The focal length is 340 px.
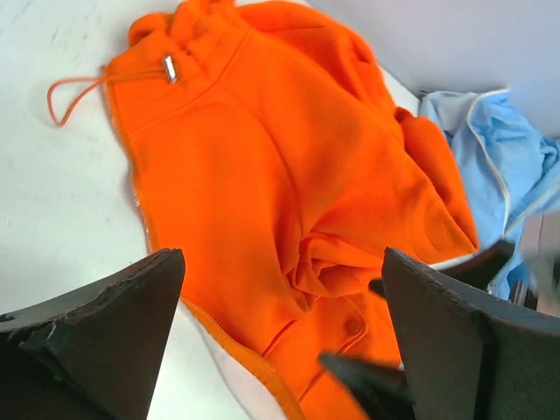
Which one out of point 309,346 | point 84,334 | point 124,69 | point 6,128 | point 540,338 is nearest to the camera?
point 540,338

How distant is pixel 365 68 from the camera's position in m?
0.40

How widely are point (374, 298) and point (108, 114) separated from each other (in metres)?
0.35

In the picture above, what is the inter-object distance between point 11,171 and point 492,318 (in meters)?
0.32

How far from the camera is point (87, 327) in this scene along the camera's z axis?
79 mm

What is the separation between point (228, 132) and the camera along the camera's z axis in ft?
1.09

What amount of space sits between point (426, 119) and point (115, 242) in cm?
41.1

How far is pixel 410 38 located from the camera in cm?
62.1

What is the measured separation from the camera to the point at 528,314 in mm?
78

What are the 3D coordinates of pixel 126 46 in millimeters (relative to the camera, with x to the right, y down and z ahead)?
(-155, -167, 341)

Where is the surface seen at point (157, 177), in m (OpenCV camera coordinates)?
(-0.113, -0.033, 0.315)

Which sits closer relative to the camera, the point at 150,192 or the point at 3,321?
the point at 3,321

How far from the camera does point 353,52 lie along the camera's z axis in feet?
1.29

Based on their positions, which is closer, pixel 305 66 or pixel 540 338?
pixel 540 338

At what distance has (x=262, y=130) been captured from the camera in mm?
344

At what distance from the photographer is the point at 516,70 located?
660mm

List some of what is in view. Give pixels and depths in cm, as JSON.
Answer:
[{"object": "jacket", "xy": [262, 175], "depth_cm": 34.2}]

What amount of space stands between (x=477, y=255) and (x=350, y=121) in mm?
170
